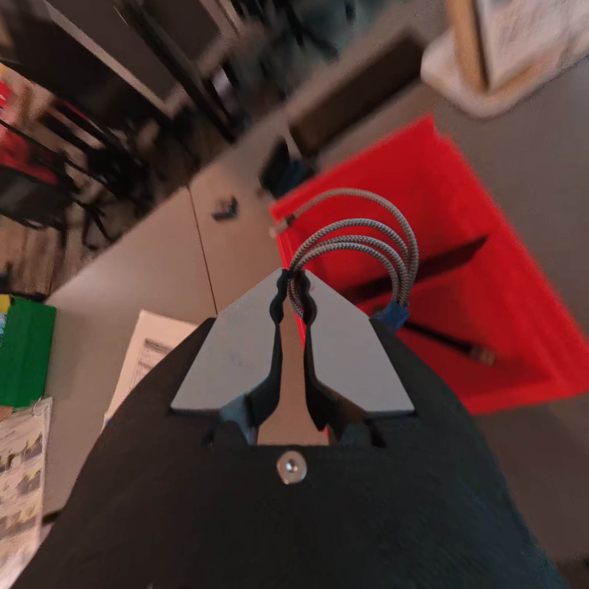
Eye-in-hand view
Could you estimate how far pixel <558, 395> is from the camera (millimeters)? I'd say 213 mm.
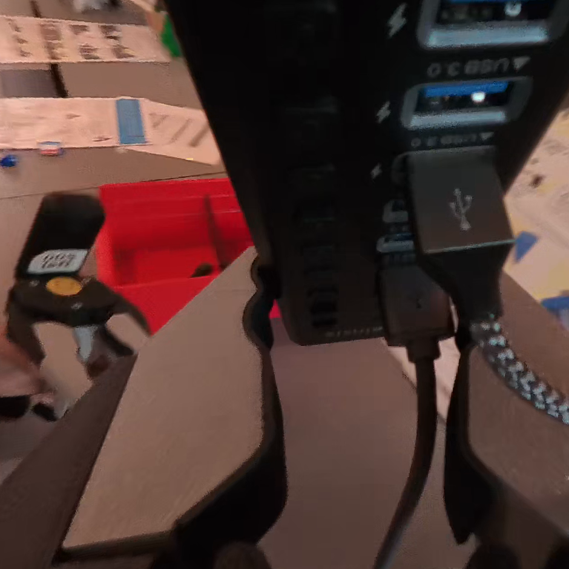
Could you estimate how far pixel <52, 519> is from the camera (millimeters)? I'd say 69 mm.
